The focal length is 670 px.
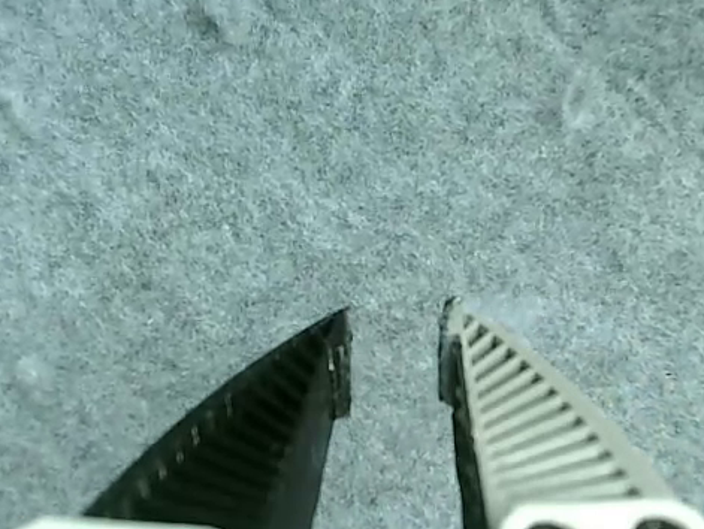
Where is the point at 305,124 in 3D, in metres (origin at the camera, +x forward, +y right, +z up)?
(0.186, -0.013, 0.039)

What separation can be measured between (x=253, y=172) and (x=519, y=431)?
0.388 ft

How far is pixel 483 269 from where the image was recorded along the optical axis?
190 mm

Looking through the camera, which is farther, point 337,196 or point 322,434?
point 337,196

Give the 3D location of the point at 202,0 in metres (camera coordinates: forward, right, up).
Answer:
(0.181, -0.040, 0.071)

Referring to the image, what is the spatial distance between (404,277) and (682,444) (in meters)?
0.095

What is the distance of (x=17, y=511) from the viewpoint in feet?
0.729

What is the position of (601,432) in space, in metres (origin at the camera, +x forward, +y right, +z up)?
(0.094, 0.035, -0.023)

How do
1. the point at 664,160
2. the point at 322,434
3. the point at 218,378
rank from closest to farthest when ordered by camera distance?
1. the point at 322,434
2. the point at 664,160
3. the point at 218,378

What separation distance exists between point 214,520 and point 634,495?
2.03 inches

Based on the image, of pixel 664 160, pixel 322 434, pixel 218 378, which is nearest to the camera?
pixel 322 434

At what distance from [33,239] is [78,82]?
0.048 meters

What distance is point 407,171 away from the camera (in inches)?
7.33

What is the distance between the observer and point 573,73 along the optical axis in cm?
17.5

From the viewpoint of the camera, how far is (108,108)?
0.191 meters

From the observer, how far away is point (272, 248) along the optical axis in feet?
0.642

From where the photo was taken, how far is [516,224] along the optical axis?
18.6cm

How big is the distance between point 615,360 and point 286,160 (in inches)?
4.33

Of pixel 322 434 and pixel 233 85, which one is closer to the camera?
pixel 322 434

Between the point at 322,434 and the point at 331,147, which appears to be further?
the point at 331,147

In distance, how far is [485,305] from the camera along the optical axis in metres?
0.193

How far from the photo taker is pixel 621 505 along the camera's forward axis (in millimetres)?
79

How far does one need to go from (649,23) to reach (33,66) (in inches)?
6.58
